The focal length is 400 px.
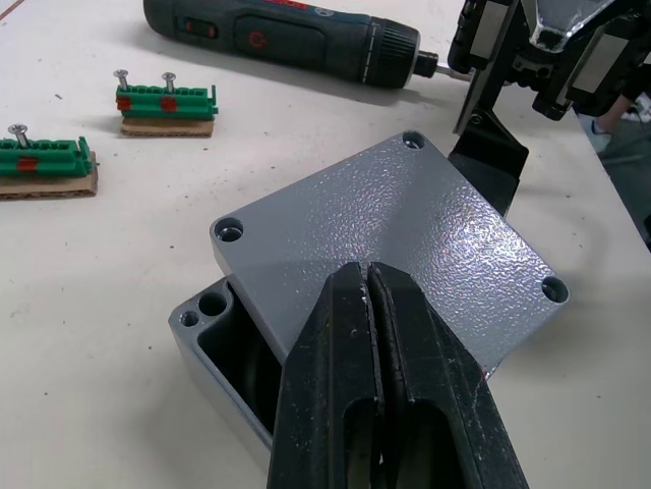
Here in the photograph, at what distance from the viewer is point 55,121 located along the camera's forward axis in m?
0.190

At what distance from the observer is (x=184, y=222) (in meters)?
0.170

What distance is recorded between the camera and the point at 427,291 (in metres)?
0.105

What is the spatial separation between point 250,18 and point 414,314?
215 mm

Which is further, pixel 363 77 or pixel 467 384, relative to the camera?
pixel 363 77

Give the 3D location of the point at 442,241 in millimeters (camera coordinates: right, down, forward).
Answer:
(33, 0, 114)

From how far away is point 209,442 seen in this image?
0.122 m

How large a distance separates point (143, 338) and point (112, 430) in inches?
1.17

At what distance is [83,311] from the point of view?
5.48 inches

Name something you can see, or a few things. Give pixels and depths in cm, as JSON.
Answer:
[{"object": "small flat grey plastic lid", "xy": [406, 229], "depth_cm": 11.5}, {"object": "square grey plastic box", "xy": [219, 341], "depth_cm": 11.1}]

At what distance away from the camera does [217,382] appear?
0.328ft

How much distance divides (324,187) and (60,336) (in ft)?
0.336

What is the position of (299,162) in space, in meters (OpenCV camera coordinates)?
(-0.015, -0.041, 0.203)

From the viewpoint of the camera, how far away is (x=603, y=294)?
18.6 cm

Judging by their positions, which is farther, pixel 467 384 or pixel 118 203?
pixel 118 203

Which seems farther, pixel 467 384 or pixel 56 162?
pixel 56 162

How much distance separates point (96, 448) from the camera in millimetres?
116

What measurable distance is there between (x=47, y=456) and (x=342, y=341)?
0.105m
